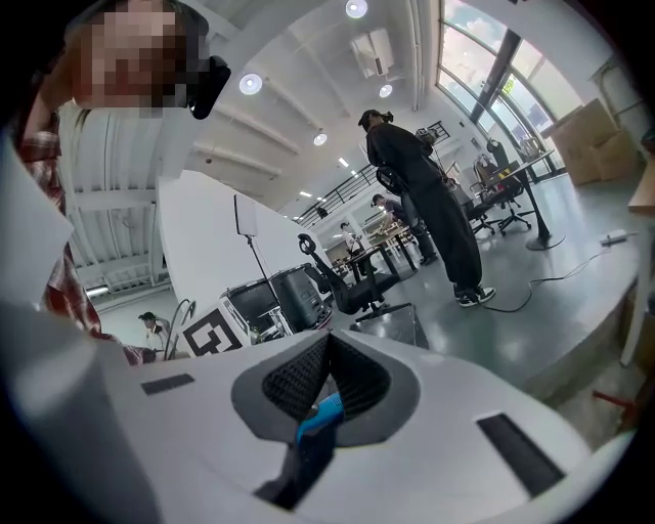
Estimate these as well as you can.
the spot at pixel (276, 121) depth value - 4.58 meters.
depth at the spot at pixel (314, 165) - 6.39 meters.
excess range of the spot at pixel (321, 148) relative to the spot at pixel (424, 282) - 4.07 meters.
